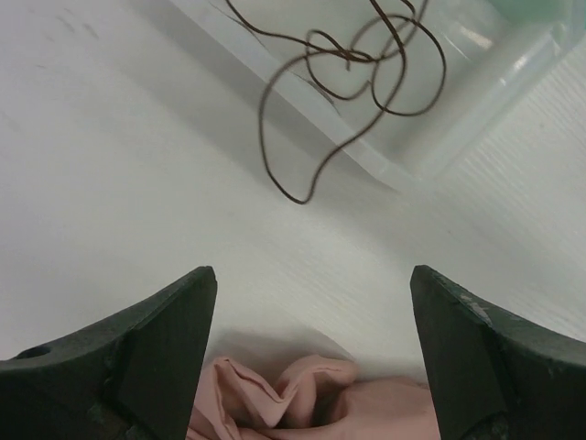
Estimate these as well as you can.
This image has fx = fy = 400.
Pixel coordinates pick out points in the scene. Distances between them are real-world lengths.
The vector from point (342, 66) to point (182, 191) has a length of 0.136 m.
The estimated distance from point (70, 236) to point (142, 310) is 0.242 m.
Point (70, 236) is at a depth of 0.304 m.
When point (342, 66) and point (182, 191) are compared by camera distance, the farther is point (182, 191).
